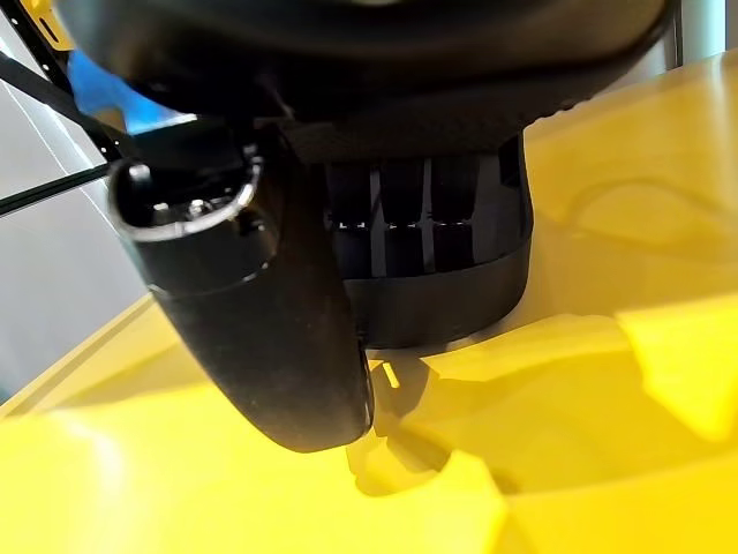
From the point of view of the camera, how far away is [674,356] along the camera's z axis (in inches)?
4.20

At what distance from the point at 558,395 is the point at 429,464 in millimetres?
46

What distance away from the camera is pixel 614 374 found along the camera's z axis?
0.109 meters

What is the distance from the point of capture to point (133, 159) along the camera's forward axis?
0.204 ft

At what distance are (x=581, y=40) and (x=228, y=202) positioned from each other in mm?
52

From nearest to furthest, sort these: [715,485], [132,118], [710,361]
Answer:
[132,118] < [715,485] < [710,361]

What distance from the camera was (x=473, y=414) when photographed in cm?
11.3

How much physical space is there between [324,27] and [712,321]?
142 mm

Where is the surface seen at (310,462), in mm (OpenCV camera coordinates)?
(-20, 61, 120)

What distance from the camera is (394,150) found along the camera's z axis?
6.9 cm

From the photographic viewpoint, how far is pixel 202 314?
55 millimetres

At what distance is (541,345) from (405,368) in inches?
2.00

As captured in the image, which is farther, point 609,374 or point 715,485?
point 609,374

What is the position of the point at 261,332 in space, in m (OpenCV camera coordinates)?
(-0.018, 0.008, 0.058)

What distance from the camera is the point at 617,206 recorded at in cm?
18.8

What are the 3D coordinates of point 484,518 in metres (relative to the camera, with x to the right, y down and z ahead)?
(0.030, 0.060, 0.090)

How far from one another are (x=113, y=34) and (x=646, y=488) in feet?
0.434

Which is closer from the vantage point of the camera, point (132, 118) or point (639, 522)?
point (132, 118)

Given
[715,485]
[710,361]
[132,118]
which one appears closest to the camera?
[132,118]

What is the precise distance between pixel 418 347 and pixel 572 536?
0.077m

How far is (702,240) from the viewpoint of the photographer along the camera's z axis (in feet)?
0.470

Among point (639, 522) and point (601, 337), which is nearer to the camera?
point (639, 522)

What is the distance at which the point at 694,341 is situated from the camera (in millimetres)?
108
